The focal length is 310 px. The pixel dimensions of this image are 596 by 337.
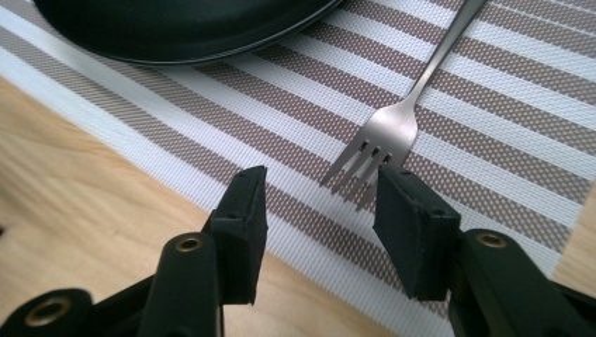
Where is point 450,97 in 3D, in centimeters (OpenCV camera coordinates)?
(7.2, -3.3, 14.3)

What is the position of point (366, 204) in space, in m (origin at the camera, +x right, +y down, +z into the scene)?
(0.030, 0.016, 0.134)

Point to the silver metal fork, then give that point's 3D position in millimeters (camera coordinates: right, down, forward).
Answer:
(401, 120), at (48, -22, 140)

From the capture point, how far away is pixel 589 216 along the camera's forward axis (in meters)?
0.121

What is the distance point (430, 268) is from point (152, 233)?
0.400 ft

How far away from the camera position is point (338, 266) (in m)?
0.128

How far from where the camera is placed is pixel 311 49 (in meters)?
0.160

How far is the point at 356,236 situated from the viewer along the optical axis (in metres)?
0.130

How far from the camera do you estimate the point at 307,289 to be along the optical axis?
0.127 metres

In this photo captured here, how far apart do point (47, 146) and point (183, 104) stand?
0.079 m

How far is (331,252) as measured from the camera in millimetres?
130

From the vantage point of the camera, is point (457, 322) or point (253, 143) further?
point (253, 143)

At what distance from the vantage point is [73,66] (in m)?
0.178

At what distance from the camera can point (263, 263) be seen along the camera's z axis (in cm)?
13.2

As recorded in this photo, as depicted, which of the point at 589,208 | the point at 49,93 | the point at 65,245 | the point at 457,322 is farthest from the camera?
the point at 49,93

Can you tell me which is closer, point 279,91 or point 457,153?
point 457,153

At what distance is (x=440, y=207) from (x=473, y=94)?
9.6 cm
